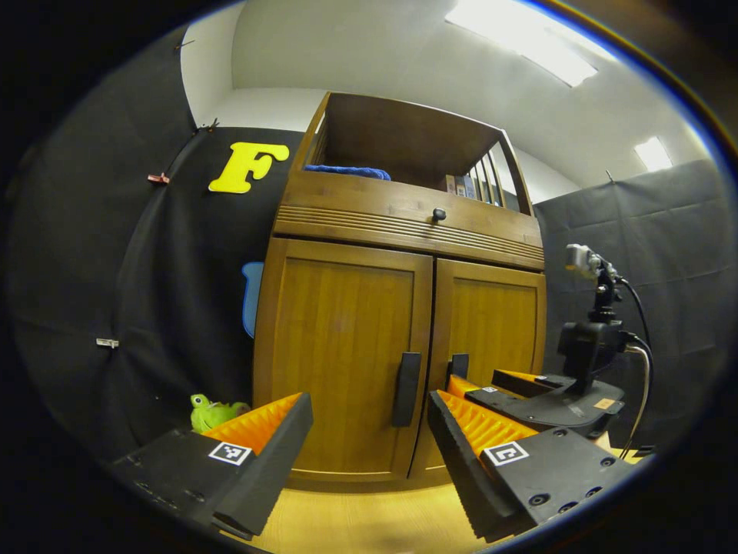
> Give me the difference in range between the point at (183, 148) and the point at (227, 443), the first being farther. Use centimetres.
Roughly 70.8 centimetres
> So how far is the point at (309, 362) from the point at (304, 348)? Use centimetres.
Roughly 2.6 centimetres
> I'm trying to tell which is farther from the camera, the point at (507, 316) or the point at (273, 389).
The point at (507, 316)
